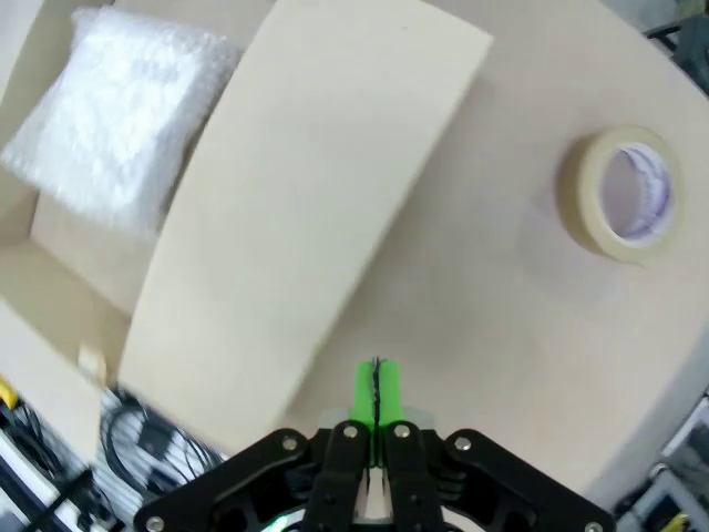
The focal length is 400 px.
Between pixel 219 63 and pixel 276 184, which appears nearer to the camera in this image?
pixel 276 184

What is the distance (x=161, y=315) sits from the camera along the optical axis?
0.25 metres

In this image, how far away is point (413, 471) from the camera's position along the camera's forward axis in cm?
8.5

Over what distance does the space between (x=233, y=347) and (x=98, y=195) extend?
0.17 meters

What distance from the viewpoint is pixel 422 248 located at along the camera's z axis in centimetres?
32.4

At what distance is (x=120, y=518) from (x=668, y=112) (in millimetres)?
1142

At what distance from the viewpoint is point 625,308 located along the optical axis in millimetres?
315

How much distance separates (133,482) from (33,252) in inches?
18.68

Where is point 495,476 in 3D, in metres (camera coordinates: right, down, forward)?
(0.034, 0.049, 0.084)

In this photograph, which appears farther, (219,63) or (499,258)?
(499,258)

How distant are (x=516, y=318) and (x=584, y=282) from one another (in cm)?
7.2

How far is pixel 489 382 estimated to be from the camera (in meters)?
0.34

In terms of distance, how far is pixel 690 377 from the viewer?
1.191 ft

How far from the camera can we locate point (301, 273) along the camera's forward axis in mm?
231

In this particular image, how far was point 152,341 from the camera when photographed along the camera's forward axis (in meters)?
0.26

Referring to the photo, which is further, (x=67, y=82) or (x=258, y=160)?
(x=67, y=82)

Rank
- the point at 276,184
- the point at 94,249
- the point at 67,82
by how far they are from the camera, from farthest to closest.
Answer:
the point at 94,249
the point at 67,82
the point at 276,184

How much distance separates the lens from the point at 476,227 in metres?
0.32

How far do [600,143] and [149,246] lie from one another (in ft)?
1.32

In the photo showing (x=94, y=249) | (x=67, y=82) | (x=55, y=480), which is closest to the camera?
(x=67, y=82)

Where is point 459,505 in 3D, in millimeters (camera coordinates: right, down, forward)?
(29, 64, 95)

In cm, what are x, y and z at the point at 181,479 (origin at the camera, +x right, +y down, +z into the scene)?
(-30.9, 36.1, 59.1)

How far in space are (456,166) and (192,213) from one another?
0.21 metres
